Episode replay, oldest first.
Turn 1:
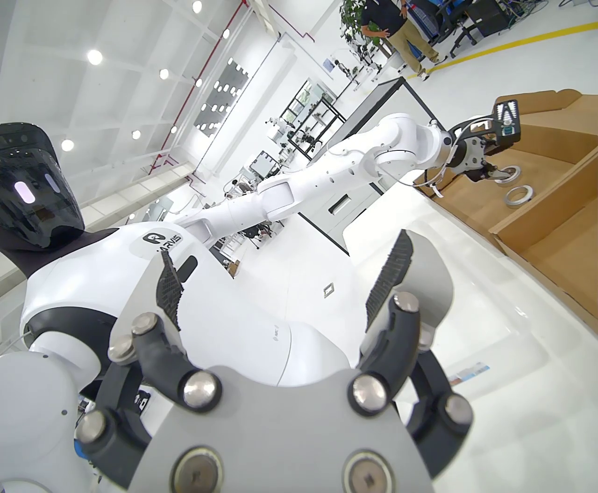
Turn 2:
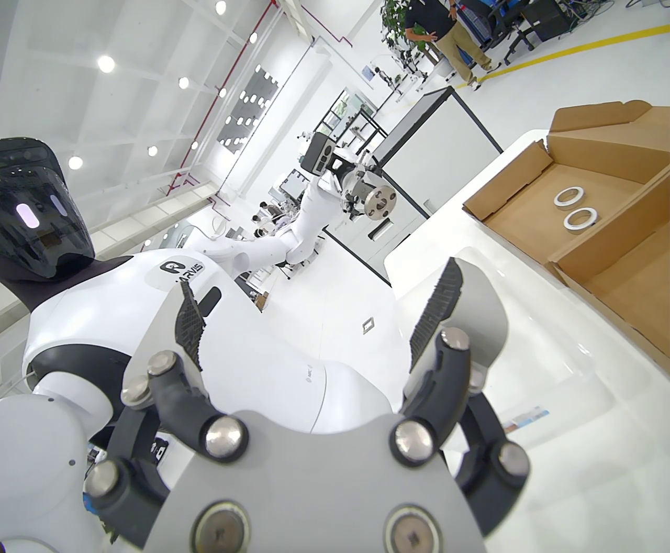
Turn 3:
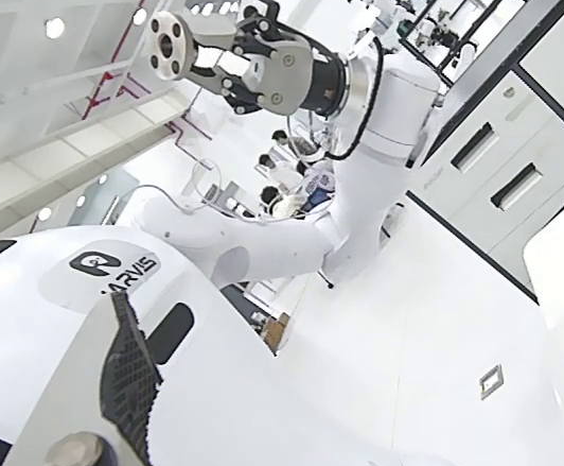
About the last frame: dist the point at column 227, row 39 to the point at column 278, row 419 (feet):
1.1
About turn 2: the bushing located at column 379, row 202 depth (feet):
1.3
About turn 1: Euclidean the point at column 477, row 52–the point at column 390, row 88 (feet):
9.8
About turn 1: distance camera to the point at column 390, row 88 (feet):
2.8
